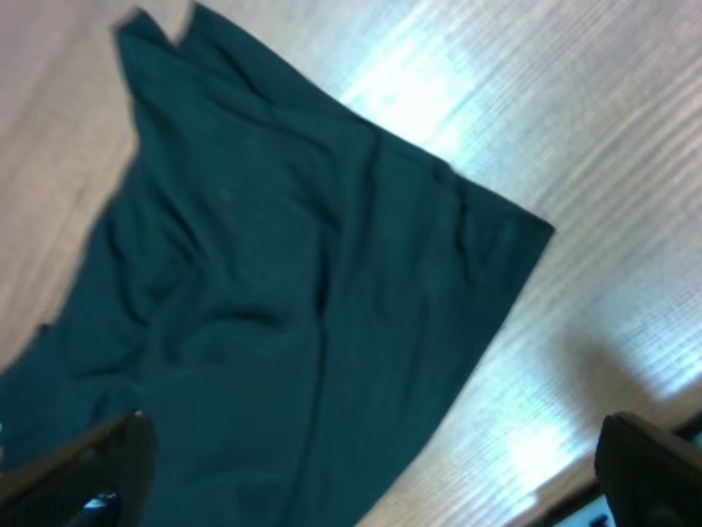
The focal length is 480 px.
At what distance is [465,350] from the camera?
1.239 feet

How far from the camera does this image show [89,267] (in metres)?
0.45

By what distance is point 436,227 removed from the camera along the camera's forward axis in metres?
0.37

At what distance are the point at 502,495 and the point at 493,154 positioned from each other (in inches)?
11.07

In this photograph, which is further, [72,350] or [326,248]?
[72,350]

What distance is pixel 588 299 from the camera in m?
0.35

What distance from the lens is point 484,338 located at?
1.221 ft

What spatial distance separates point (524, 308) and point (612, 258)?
7.3 centimetres

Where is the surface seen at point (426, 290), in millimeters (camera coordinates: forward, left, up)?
(378, -61, -22)

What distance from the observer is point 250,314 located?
418mm

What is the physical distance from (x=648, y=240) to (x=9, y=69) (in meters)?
0.57

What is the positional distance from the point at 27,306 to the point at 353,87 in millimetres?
398

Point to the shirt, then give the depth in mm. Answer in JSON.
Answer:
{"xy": [265, 293], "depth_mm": 411}

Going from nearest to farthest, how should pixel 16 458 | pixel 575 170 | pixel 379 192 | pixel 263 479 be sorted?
pixel 575 170 < pixel 379 192 < pixel 263 479 < pixel 16 458

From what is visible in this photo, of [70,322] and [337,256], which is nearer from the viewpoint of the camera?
[337,256]

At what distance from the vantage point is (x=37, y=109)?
0.46 m

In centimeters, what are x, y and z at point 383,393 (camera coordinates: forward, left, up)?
(40.0, -2.8, -10.9)

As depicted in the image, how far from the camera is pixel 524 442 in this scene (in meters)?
0.38
